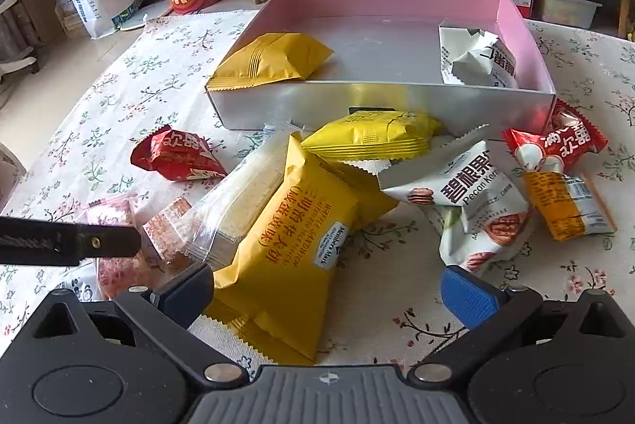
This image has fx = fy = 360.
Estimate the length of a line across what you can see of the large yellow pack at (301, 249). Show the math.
True size ≈ 10.4 cm
Endpoints: (249, 344), (348, 166)
Size in the image = √((348 − 249)² + (344 − 166)²) = 204 px
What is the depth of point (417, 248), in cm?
19.8
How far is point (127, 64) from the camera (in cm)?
41.4
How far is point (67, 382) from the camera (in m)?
0.043
